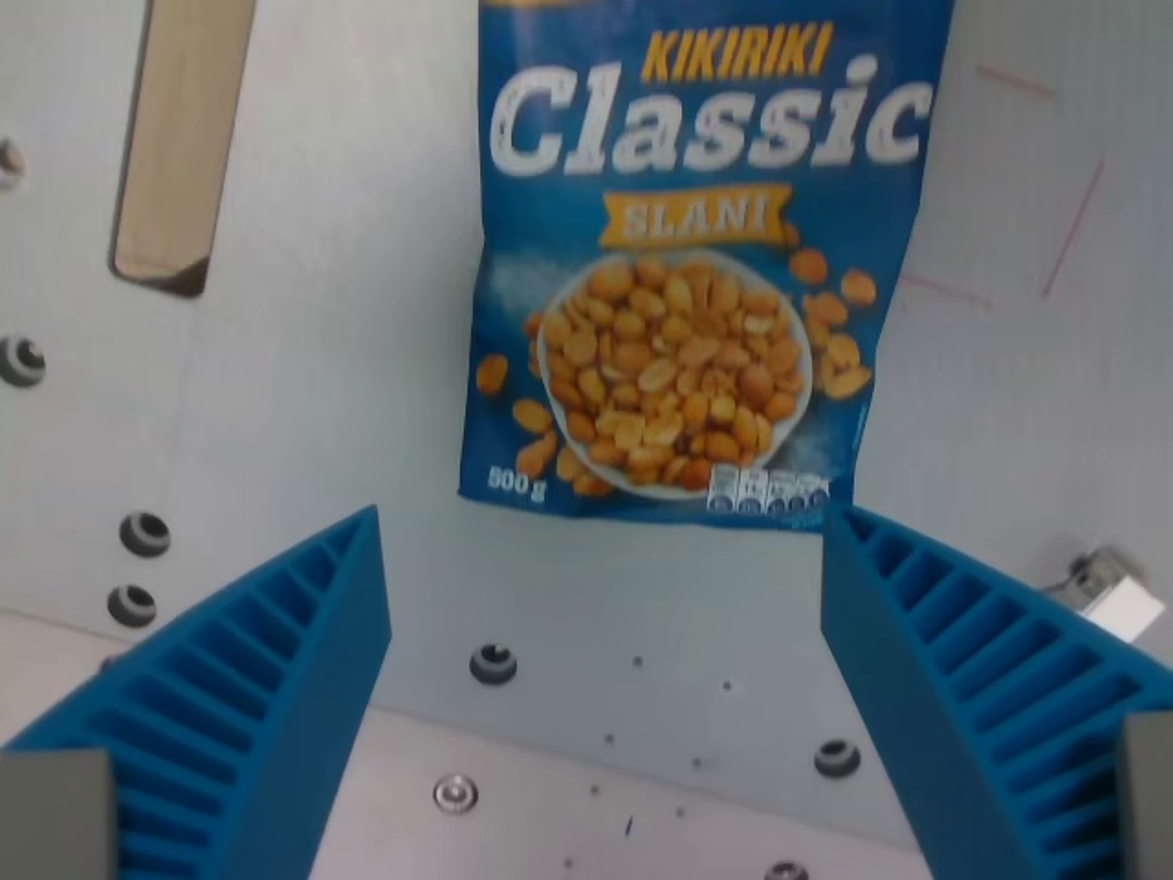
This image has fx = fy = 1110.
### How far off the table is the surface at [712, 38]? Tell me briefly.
Its height is 3.6 cm.

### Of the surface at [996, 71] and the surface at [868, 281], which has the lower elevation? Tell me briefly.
It's the surface at [996, 71].

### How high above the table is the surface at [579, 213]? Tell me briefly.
Its height is 3.2 cm.

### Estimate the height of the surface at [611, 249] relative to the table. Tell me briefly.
It's 3.3 cm up.

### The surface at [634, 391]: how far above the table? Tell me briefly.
Its height is 2.6 cm.

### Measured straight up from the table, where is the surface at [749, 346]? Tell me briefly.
It's 3.1 cm up.

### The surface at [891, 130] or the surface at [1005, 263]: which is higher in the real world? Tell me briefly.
The surface at [891, 130] is higher.

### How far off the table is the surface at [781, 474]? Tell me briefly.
It's 2.8 cm up.

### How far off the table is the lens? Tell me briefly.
The camera is at 36.8 cm.

